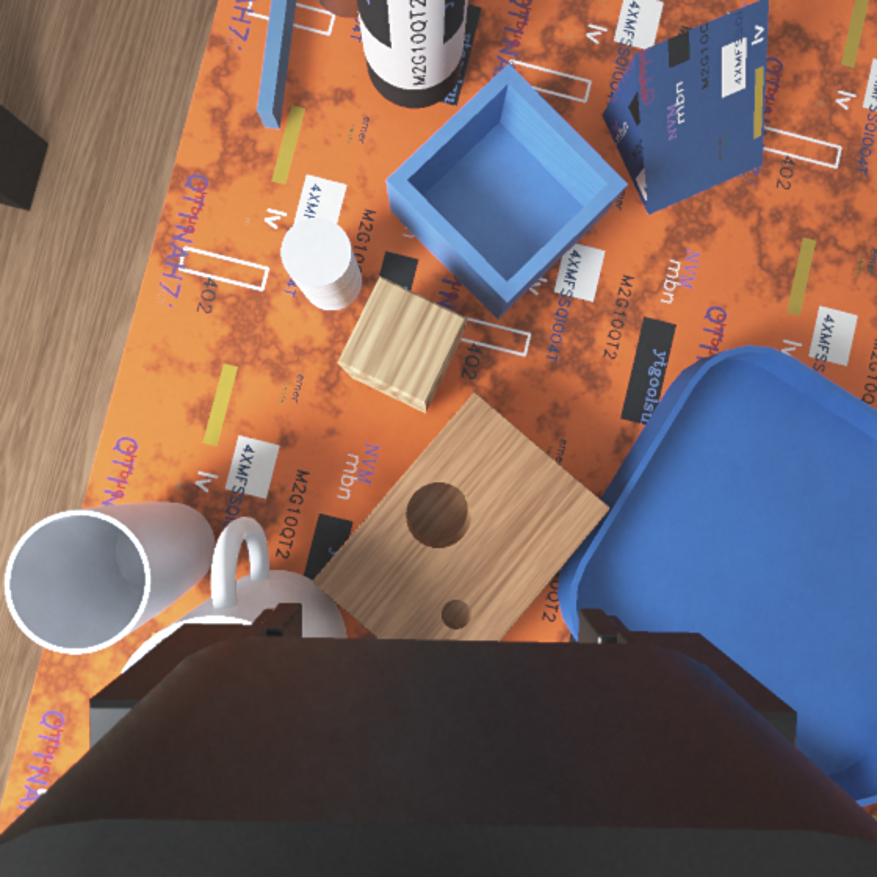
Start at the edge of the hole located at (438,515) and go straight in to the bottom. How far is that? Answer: about 2.1 centimeters
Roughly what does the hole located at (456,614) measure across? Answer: about 1.5 centimeters
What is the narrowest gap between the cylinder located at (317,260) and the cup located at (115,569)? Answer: about 13.6 centimeters
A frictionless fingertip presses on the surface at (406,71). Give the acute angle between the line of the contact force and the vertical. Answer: about 90°
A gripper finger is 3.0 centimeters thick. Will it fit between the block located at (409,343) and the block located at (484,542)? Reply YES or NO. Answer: NO
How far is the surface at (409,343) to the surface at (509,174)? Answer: about 13.6 centimeters
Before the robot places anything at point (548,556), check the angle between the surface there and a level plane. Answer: about 0°
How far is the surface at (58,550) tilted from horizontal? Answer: about 88°
